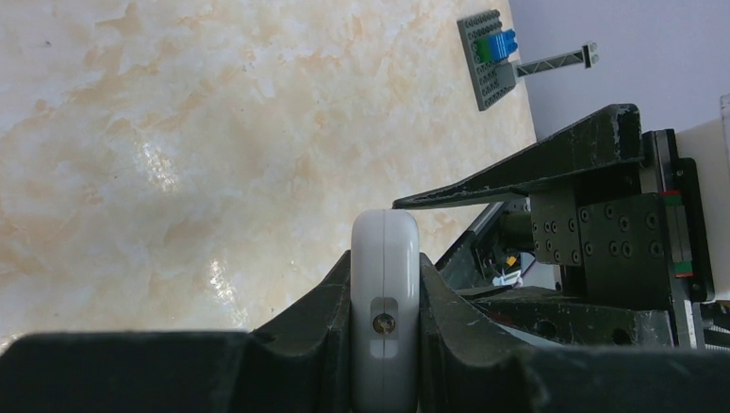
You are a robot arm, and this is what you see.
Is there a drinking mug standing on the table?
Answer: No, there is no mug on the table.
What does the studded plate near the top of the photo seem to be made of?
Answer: It seems to be made of plastic.
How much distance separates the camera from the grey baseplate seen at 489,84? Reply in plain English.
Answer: The z-distance from the camera to the grey baseplate seen at 489,84 is 0.599 m.
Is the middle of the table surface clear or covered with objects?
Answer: Clear
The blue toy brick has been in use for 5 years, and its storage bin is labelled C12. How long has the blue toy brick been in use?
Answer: 5 years
